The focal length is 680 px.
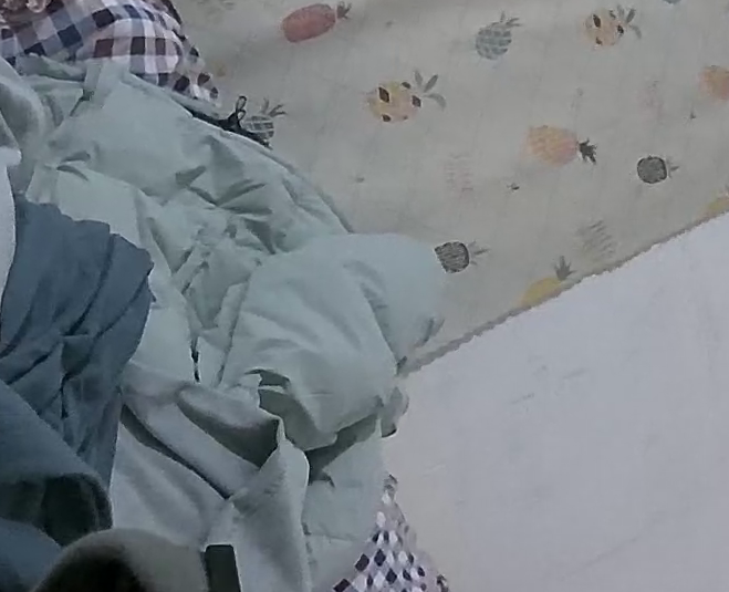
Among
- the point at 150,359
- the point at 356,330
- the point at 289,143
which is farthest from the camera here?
the point at 289,143

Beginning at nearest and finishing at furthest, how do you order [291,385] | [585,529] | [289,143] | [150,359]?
[150,359]
[291,385]
[289,143]
[585,529]

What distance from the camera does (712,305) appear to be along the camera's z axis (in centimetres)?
164.6

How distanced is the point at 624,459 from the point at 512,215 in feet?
2.225

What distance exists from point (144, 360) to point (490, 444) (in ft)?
3.752

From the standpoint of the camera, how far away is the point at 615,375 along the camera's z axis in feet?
5.247

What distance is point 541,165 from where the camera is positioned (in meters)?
1.509

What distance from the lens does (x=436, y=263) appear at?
2.954 feet

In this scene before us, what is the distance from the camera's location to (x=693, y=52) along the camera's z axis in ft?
5.153

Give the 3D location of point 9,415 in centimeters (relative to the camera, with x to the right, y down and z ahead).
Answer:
(-10.3, 3.4, 17.8)

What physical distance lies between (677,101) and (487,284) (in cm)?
73.0

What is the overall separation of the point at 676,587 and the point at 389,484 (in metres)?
1.195

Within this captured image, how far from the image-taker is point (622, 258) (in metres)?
1.573

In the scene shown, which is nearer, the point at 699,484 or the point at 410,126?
the point at 410,126

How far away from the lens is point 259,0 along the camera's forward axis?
1.351 meters

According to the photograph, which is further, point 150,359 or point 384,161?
point 384,161

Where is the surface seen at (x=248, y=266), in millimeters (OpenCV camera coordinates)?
(-130, -34, 761)

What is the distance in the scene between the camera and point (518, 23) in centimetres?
146.9

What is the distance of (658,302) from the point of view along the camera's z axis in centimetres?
160.6

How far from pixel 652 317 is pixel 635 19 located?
28.73 inches

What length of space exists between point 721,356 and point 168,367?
1.602 m

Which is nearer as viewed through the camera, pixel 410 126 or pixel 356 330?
pixel 356 330

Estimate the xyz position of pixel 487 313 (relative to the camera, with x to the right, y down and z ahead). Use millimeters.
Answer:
(277, 34, 1514)
